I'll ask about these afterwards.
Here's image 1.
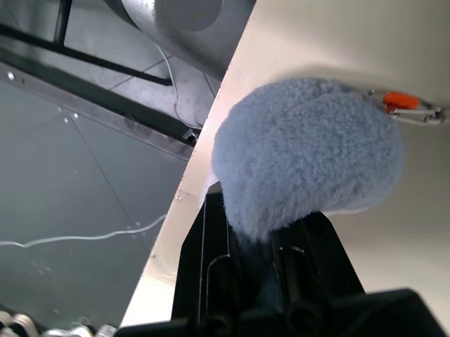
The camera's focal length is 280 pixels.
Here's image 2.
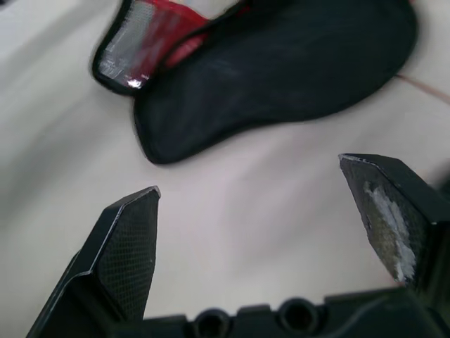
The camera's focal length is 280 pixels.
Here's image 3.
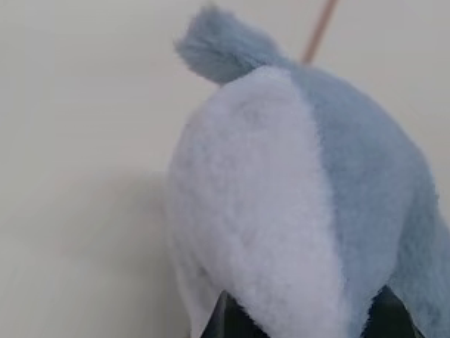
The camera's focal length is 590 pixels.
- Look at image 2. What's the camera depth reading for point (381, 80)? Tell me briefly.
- From the lens, point (381, 80) is about 22.1 cm away.
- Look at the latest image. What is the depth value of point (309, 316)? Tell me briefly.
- Along the camera's viewing axis, point (309, 316) is 6.5 cm out.
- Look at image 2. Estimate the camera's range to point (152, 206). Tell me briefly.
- Point (152, 206) has a depth from the camera of 9.8 cm.
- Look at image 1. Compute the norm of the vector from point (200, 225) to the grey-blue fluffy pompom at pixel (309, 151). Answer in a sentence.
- The direct distance between point (200, 225) and the grey-blue fluffy pompom at pixel (309, 151) works out to 3.2 cm.
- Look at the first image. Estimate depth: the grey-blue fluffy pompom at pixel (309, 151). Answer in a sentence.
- The camera is separated from the grey-blue fluffy pompom at pixel (309, 151) by 6.6 cm.
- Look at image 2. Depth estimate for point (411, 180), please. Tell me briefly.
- The camera sees point (411, 180) at a depth of 6.7 cm.
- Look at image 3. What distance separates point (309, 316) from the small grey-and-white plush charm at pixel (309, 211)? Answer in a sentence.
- The distance from point (309, 316) to the small grey-and-white plush charm at pixel (309, 211) is 1.3 cm.
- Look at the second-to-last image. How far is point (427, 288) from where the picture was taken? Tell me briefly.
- The distance between the lens and point (427, 288) is 6.1 cm.
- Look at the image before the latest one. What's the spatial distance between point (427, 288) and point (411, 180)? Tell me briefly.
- distance from point (427, 288) to point (411, 180) is roughly 2.5 cm
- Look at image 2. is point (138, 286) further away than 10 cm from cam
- No.
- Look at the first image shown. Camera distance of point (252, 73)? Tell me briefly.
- The camera is separated from point (252, 73) by 12.0 cm.
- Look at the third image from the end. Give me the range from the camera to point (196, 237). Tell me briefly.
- The depth of point (196, 237) is 6.8 cm.
